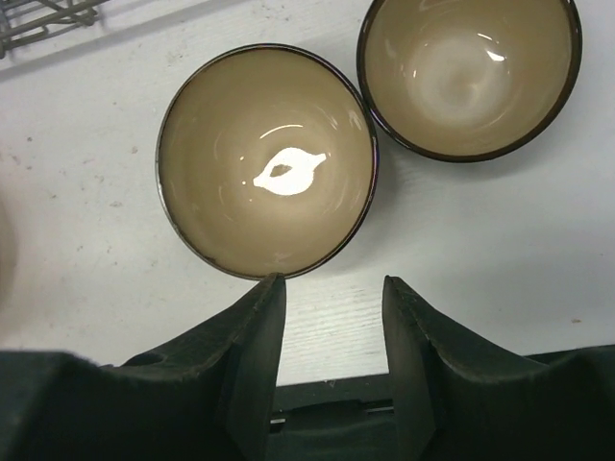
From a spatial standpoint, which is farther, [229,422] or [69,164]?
[69,164]

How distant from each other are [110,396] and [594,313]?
29.4cm

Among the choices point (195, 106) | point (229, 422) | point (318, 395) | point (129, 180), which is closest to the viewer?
point (229, 422)

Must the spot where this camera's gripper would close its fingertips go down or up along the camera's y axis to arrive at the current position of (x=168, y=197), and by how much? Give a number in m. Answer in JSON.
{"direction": "up", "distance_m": 0.037}

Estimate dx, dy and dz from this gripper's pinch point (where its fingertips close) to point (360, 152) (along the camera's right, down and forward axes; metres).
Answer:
(0.021, -0.062, 0.085)

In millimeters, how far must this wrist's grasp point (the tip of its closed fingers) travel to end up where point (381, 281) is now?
143

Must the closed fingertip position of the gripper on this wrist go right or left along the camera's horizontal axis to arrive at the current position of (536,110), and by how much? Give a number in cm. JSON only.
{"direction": "right", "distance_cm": 11.2}

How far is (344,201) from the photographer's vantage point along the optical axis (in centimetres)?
25.4

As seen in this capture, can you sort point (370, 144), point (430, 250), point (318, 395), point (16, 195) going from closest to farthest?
point (370, 144)
point (430, 250)
point (318, 395)
point (16, 195)

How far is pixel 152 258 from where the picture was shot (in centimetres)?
32.8

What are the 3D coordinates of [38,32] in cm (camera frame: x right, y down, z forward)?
(-20.9, -15.5, 34.0)

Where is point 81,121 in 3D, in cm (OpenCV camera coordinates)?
(-17.4, -8.5, 33.6)

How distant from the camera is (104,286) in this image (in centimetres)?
34.0

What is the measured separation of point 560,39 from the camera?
0.200 meters

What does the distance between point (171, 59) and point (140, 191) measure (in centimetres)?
10.1

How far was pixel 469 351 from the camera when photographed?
0.255 ft

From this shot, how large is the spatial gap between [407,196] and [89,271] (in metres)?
0.254

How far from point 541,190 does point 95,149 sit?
1.065 feet

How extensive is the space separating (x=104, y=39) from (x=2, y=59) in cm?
9.3

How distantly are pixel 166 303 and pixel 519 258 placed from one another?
25.6 centimetres

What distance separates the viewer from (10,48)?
0.347 meters

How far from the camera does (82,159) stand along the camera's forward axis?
33.8 centimetres

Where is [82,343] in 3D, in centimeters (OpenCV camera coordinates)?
(-18.0, 9.1, 34.9)

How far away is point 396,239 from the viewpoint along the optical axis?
280mm

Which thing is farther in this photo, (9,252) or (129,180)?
(9,252)

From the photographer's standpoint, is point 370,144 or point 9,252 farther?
point 9,252

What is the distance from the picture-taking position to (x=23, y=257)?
35.7 centimetres
